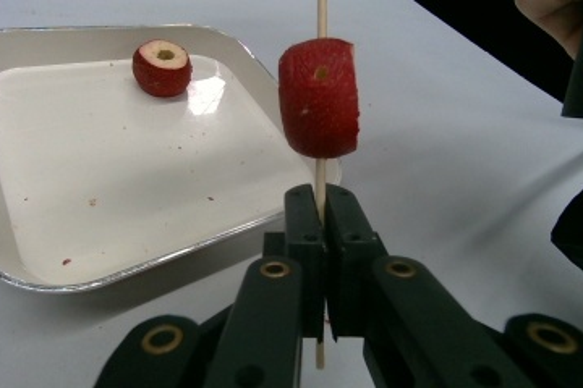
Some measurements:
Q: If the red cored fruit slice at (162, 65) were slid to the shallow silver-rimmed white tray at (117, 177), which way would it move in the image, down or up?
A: down
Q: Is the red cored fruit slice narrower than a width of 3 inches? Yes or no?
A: Yes
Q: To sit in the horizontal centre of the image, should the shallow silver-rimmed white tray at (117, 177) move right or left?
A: right
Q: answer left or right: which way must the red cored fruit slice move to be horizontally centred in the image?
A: right
